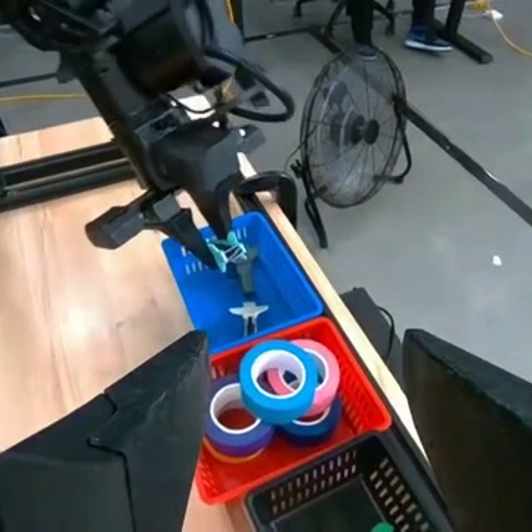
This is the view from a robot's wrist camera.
| the black basket @ column 352, row 492 distance from fingertips | 31.8 cm |
| the tape @ column 277, row 408 distance from fingertips | 25.8 cm |
| the blue basket @ column 210, row 288 distance from fingertips | 42.5 cm |
